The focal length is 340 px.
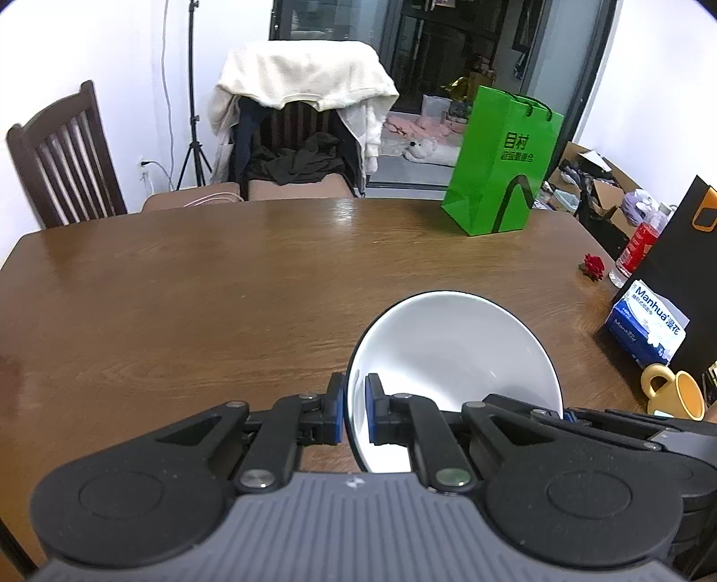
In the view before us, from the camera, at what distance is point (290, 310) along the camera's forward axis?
425 millimetres

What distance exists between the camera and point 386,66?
1588mm

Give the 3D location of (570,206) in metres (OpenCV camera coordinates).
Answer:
(1.405, -0.609, 1.821)

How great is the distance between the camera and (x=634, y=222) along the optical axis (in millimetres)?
1545

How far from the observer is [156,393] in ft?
1.032

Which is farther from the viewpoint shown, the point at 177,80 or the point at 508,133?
the point at 177,80

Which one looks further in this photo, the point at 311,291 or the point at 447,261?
the point at 447,261

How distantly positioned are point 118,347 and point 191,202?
2.745ft

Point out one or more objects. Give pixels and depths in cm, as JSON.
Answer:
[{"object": "white bowl", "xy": [453, 358], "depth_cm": 18.7}]

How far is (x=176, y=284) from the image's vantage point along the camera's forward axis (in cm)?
42.5

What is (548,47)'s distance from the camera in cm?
153.0

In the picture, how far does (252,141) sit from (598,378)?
1272 millimetres

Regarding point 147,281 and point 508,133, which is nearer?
point 147,281

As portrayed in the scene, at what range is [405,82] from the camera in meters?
3.111

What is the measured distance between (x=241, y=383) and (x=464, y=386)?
251 millimetres

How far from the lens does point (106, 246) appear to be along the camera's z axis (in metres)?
0.455

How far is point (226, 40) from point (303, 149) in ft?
2.545

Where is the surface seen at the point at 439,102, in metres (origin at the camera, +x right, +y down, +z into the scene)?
(0.932, -2.204, 3.207)
